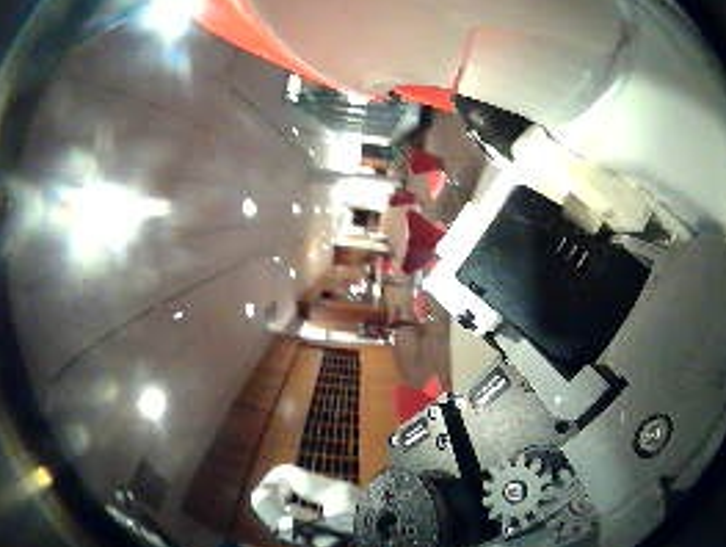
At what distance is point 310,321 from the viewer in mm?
6060

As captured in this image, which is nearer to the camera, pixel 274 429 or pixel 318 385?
pixel 274 429

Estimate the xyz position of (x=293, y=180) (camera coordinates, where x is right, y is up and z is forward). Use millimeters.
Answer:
(-1574, 2011, 4326)

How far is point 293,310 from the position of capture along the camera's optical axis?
550.0 cm

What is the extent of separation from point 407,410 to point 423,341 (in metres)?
2.04

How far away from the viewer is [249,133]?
2.55m

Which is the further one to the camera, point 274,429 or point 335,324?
point 335,324

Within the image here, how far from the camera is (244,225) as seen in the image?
122.19 inches

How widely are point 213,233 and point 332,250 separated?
176.06 inches

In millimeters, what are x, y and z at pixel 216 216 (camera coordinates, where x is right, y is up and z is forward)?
(-1974, 701, 2454)

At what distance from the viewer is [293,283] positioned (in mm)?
5333

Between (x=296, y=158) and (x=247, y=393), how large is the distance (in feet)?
15.77

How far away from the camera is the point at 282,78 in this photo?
2.67 metres

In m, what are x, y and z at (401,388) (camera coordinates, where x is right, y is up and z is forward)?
(0.249, -0.800, 1.356)

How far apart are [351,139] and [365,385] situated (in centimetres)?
548.0

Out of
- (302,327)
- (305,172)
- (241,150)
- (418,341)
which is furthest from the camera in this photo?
(302,327)

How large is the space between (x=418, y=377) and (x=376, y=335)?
2.29 metres

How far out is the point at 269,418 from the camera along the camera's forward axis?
2980 mm

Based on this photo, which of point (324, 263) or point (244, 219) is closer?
point (244, 219)

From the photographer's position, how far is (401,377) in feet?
13.25

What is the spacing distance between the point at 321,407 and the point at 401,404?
2.79 metres

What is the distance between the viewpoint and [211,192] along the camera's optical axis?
2.22m

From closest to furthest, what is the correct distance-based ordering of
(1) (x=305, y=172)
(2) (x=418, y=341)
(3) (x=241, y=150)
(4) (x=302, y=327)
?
1. (3) (x=241, y=150)
2. (2) (x=418, y=341)
3. (1) (x=305, y=172)
4. (4) (x=302, y=327)
